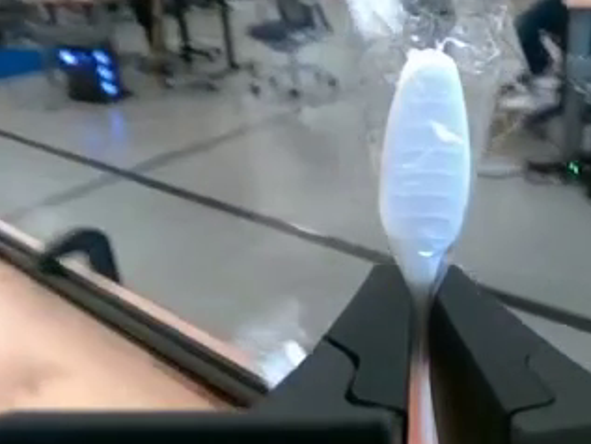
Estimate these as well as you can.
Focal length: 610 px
> which one is more distant pixel (32, 105) or pixel (487, 249)
I think pixel (32, 105).
> For this image, determine the depth of pixel (159, 338).
Roughly 1.7 ft from the viewpoint.
> Compute the depth difference, pixel (265, 133) minus pixel (282, 200).
It's 3.1 ft farther away.
> How far would I have to move to get from pixel (60, 122) to pixel (32, 105) in a straight line?
2.3 ft or so.
> depth from camera for pixel (150, 163)
I'd say 11.4 ft.
